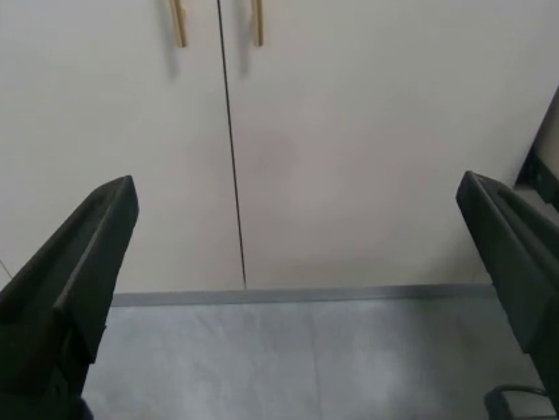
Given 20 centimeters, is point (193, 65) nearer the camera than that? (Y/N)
N

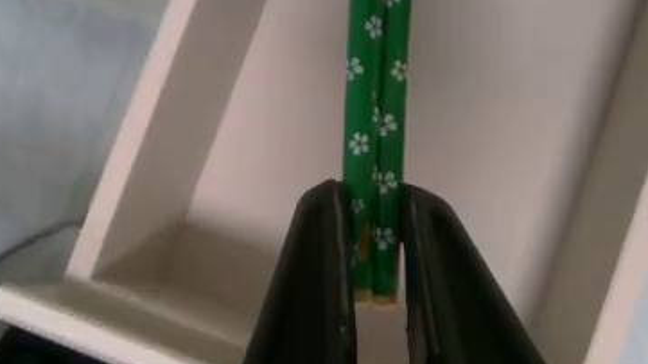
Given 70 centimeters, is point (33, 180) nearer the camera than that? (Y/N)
N

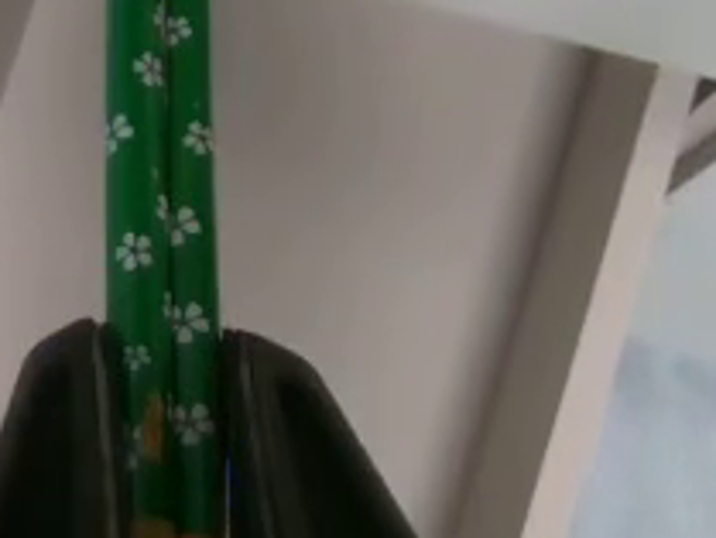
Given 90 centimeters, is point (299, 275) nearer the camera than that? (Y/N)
Y

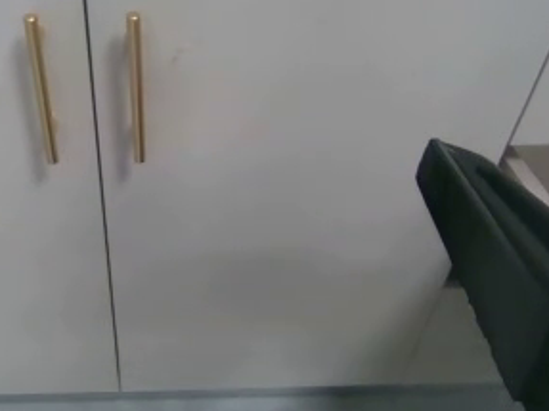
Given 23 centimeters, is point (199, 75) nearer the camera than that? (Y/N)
N

